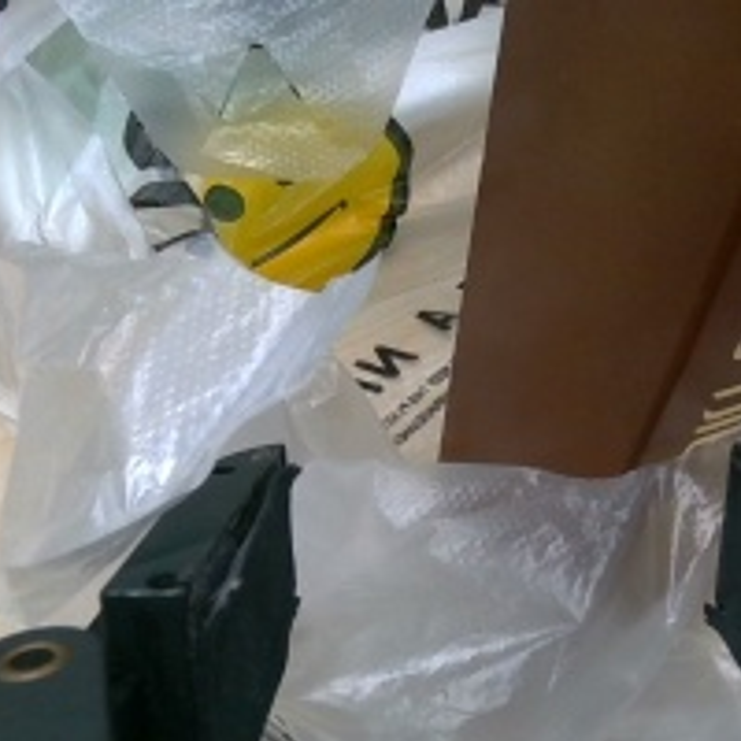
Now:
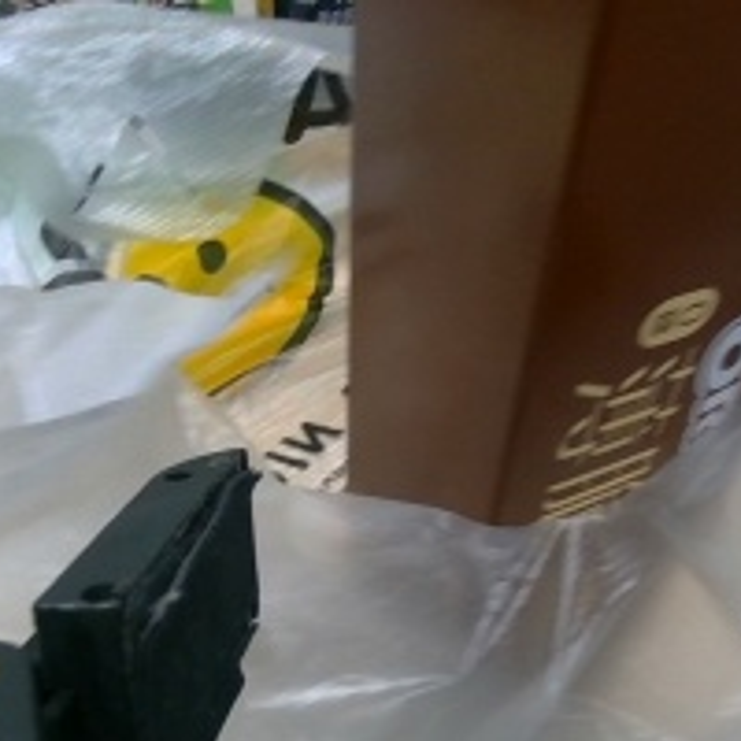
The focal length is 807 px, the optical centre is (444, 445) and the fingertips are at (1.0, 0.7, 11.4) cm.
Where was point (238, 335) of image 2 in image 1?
[309, 253]
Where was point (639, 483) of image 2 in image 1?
out of view
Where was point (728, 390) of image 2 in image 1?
out of view
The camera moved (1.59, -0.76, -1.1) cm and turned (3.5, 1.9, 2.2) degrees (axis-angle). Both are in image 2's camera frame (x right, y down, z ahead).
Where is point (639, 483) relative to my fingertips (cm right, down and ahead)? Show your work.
In image 1: out of view, so can't triangulate
Depth by eye ≈ 13.0 cm
Right of the camera = (x − centre x) × depth / focal length = (639 − 444) × 13.0 / 807 = 3.1 cm
Down from the camera = (y − centre y) × depth / focal length = (483 − 445) × 13.0 / 807 = 0.6 cm
Offset = (right, down, depth) − fingertips = (3.1, 0.6, 13.0) − (1.0, 0.7, 11.4) = (2.1, -0.1, 1.6) cm
Between the fingers? no
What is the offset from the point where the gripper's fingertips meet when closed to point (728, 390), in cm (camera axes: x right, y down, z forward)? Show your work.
In image 1: out of view, so can't triangulate
Depth by eye ≈ 12.1 cm
Right of the camera = (x − centre x) × depth / focal length = (728 − 444) × 12.1 / 807 = 4.3 cm
Down from the camera = (y − centre y) × depth / focal length = (390 − 445) × 12.1 / 807 = -0.8 cm
Offset = (right, down, depth) − fingertips = (4.3, -0.8, 12.1) − (1.0, 0.7, 11.4) = (3.3, -1.5, 0.7) cm
Between the fingers? maybe
